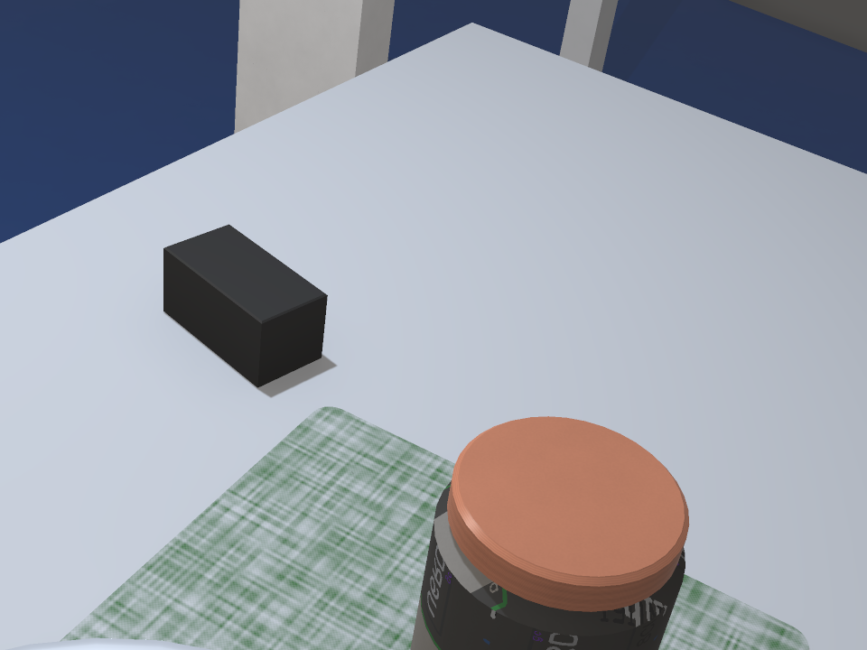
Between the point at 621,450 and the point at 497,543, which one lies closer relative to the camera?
the point at 497,543

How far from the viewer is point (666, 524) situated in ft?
1.261

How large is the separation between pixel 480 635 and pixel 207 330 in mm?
267

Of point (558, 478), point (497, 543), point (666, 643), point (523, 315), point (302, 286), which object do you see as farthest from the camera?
point (523, 315)

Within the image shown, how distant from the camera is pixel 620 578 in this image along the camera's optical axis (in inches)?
14.35

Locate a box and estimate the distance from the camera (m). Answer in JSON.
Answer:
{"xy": [244, 304], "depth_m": 0.572}

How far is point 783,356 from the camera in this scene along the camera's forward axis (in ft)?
2.182

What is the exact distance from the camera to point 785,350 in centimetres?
66.9

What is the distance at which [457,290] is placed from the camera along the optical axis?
675 millimetres

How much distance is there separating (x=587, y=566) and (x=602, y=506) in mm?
27

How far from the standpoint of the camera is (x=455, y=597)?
0.385m

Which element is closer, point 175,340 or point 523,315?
point 175,340

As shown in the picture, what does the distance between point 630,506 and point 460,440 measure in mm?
193

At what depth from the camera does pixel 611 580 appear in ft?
1.193

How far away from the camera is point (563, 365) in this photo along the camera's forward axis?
2.076ft

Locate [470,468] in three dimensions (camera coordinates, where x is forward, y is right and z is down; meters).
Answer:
(0.393, 0.012, 0.046)

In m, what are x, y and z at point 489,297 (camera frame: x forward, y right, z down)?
(0.674, 0.031, -0.015)

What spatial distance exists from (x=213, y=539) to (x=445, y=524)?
0.475ft
